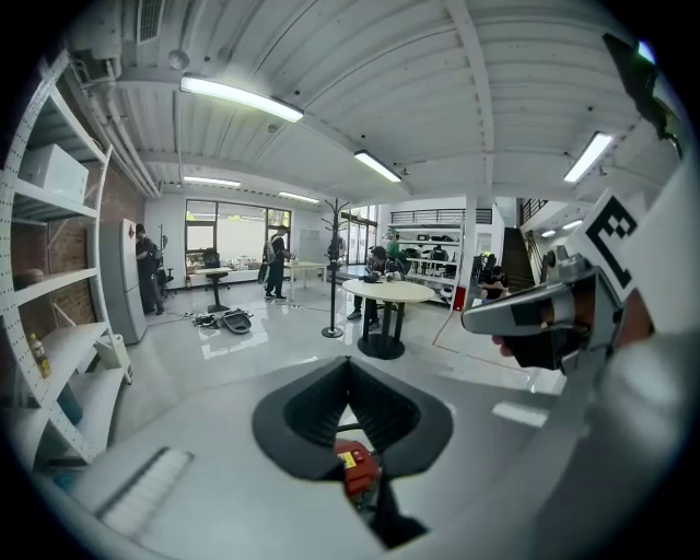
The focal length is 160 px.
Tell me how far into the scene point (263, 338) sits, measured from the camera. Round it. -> 182 cm
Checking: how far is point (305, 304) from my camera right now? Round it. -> 312 cm
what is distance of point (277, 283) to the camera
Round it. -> 334 cm
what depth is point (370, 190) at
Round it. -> 402 cm
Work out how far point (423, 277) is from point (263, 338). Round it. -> 330 cm
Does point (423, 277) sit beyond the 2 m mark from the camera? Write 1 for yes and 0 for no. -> 1
